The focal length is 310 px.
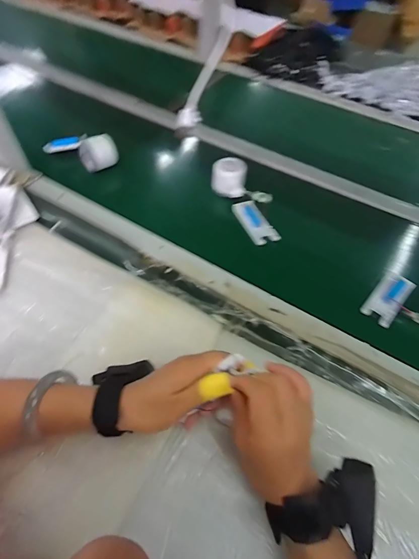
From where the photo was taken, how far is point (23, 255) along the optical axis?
48.3 cm

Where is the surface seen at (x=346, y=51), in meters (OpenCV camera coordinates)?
(0.449, -0.745, 1.012)

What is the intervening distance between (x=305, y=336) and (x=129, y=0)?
4.123 feet

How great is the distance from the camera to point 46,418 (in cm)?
30.2

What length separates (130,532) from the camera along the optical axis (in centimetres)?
30.7

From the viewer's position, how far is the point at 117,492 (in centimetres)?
32.8

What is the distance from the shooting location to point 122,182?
72.1cm

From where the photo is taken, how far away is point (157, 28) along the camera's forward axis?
1.016m

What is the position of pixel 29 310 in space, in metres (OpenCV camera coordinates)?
(-0.253, 0.044, 0.435)

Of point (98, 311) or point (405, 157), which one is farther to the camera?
point (405, 157)

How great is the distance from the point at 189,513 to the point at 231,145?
0.710 meters

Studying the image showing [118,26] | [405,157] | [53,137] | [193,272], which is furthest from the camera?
[118,26]

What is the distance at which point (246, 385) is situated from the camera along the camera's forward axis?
281mm

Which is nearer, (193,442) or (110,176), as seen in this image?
(193,442)

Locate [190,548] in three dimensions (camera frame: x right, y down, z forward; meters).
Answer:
(-0.019, 0.267, 0.308)

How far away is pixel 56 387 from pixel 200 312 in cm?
20.5

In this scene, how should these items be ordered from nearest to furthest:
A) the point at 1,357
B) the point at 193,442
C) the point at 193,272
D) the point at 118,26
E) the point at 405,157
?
the point at 193,442
the point at 1,357
the point at 193,272
the point at 405,157
the point at 118,26

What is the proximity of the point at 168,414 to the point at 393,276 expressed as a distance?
0.421 metres

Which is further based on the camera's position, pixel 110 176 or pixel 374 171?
pixel 374 171

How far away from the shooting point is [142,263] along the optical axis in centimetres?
49.9

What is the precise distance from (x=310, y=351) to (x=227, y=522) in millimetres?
224

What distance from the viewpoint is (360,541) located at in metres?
0.272

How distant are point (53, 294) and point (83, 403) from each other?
190mm
